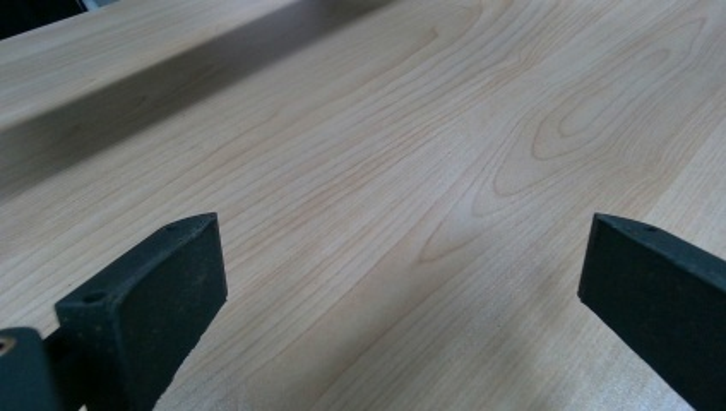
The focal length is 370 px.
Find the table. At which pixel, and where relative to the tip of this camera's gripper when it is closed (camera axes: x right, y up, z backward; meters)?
(386, 172), offset (0.001, 0.023, -0.063)

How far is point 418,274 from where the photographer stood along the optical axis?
0.137 m

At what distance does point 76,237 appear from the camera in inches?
6.75

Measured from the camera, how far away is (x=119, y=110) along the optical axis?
0.248 m

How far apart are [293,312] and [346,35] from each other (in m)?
0.229

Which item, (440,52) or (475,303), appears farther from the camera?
(440,52)

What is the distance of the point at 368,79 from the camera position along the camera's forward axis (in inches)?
9.31

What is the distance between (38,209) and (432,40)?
25.7cm

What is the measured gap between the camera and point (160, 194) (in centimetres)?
18.5

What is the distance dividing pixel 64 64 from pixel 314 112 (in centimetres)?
25.5

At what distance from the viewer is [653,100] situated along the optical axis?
0.189 metres

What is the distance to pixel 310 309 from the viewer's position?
13.3 centimetres

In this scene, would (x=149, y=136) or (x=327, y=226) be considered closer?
(x=327, y=226)

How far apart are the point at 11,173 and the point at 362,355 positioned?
232mm

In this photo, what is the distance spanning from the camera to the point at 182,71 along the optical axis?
0.279m

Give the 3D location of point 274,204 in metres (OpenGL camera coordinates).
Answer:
(-0.041, 0.001, -0.171)

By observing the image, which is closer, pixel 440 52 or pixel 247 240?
pixel 247 240

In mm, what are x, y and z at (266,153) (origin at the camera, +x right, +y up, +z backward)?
(-51, 28, -197)
